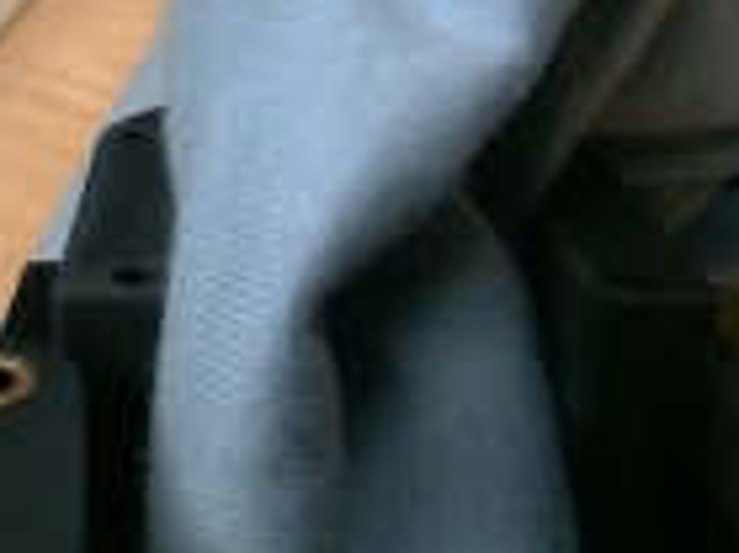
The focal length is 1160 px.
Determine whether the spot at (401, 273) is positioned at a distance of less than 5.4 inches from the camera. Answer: Yes
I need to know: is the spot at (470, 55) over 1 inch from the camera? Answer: Yes
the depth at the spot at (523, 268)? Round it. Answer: 4 inches
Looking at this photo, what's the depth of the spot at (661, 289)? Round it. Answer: 3 inches
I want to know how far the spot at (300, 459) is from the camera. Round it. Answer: 3 inches
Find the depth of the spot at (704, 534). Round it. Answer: 3 inches
